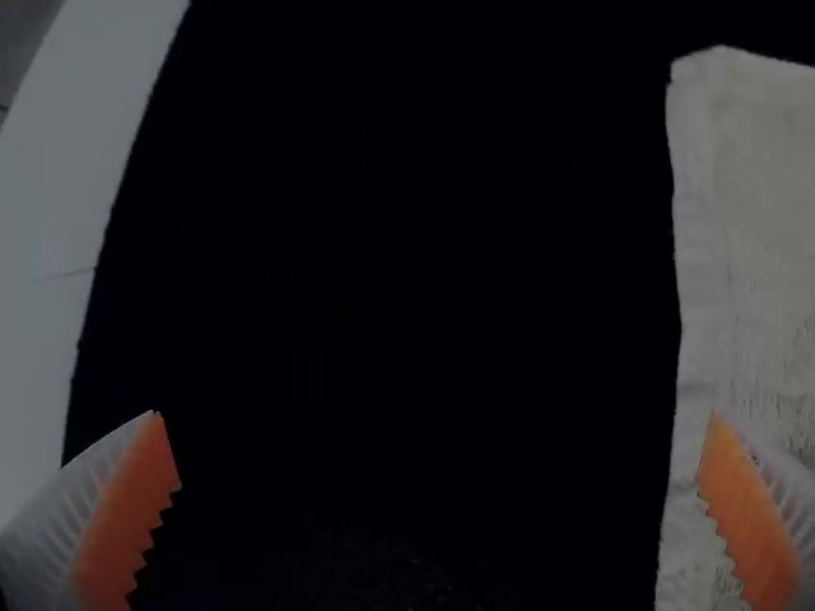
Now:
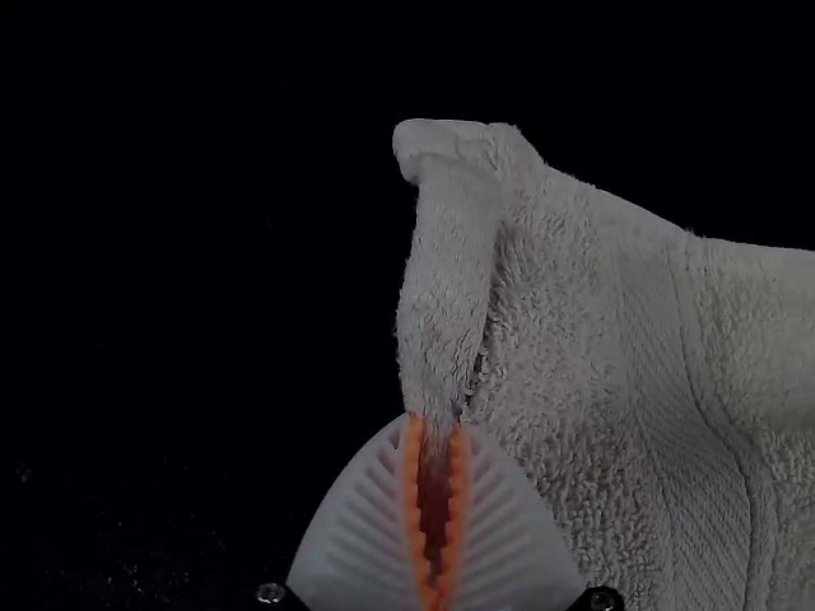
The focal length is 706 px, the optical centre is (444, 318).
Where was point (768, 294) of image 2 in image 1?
out of view
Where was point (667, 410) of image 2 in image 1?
out of view
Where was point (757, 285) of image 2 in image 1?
out of view
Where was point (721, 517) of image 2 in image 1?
out of view
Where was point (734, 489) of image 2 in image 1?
out of view
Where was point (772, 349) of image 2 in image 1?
out of view
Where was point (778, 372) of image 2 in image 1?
out of view
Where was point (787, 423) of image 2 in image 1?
out of view
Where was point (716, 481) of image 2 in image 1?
out of view
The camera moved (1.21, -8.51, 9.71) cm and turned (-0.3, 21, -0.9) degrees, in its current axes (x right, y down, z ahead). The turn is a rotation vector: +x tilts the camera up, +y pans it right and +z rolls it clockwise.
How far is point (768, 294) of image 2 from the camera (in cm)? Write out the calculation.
In image 1: out of view, so can't triangulate
Estimated depth ~ 15.3 cm
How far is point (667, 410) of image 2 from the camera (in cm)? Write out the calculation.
In image 1: out of view, so can't triangulate
Estimated depth ~ 14.8 cm
